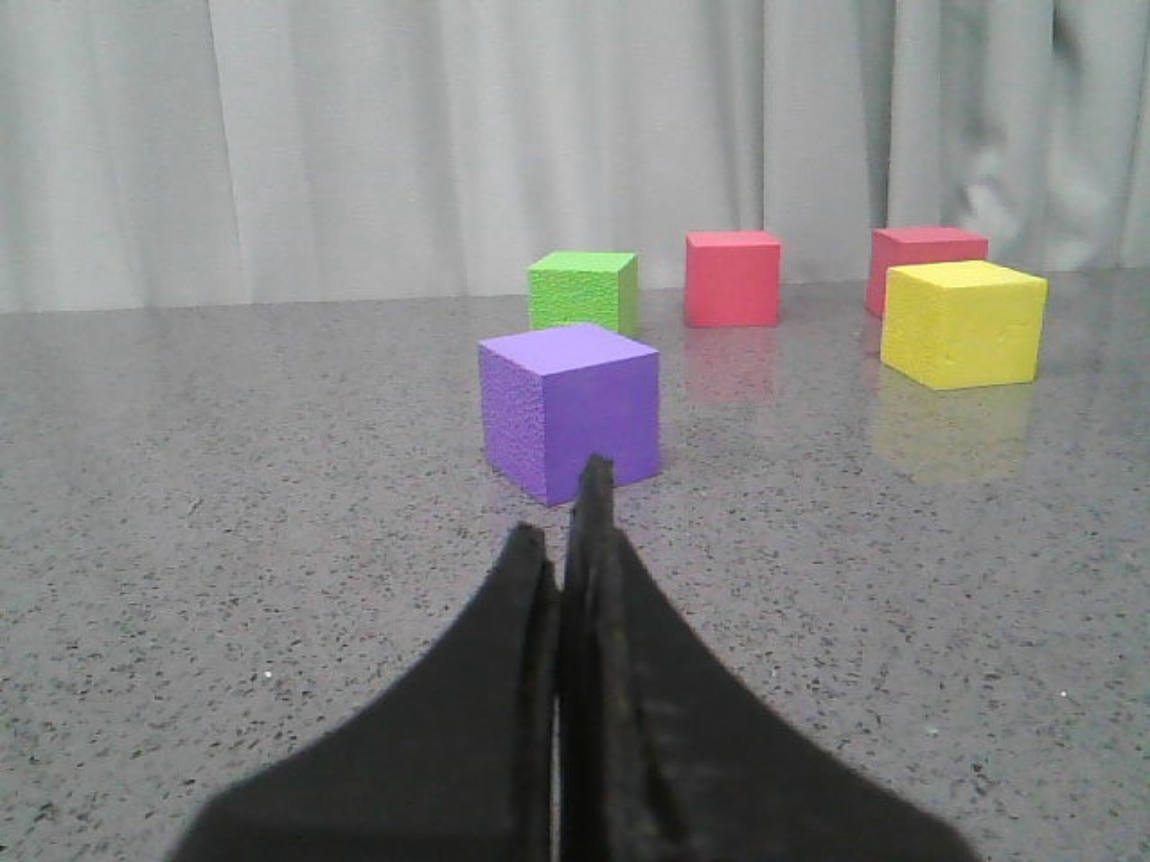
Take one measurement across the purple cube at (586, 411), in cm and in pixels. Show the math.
True size ≈ 7.9 cm
Opposite edges: (484, 419), (658, 407)
Apparent size = √((658 - 484)² + (419 - 407)²) = 174 px
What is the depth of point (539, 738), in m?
0.083
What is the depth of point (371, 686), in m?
0.264
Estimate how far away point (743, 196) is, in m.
0.753
